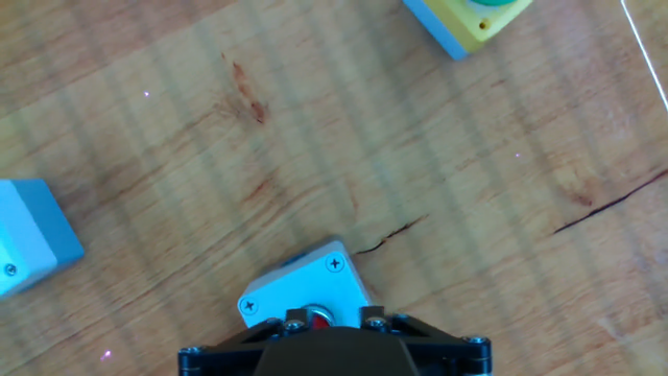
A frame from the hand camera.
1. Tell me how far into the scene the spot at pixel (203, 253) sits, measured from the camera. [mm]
382 mm
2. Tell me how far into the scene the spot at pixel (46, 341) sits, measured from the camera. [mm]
384 mm
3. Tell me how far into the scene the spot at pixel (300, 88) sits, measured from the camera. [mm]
375 mm
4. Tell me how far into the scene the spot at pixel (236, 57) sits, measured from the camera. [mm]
373 mm
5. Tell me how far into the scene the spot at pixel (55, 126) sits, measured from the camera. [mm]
374 mm
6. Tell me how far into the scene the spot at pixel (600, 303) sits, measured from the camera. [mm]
390 mm
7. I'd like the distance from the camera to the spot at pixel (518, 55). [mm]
376 mm
